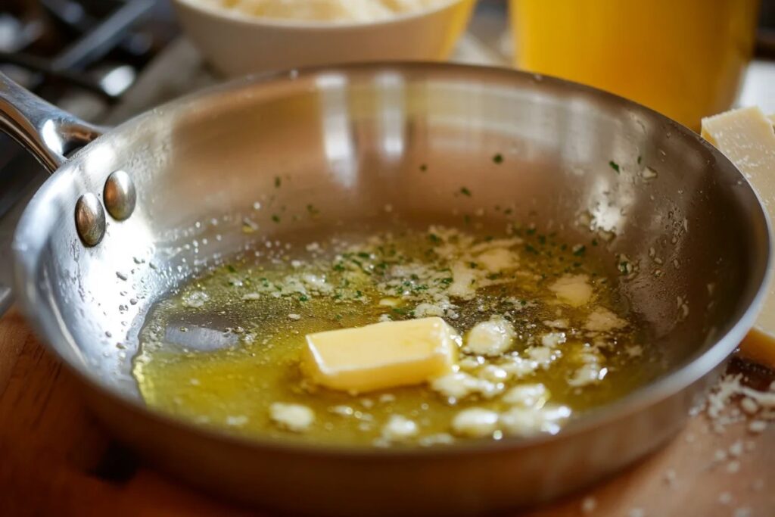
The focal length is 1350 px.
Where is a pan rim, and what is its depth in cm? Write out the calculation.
Location: (397, 453)
Edges: (18, 273), (761, 306)
Size in the image = √((761 - 18)² + (306 - 273)²) = 744 px
Actual size ≈ 24.5 cm
Distance from the camera = focal length · actual size / size in the image = 1350 · 24.5 / 744 = 44.5 cm
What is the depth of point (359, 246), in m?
0.600
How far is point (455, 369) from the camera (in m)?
0.506
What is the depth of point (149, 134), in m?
0.592
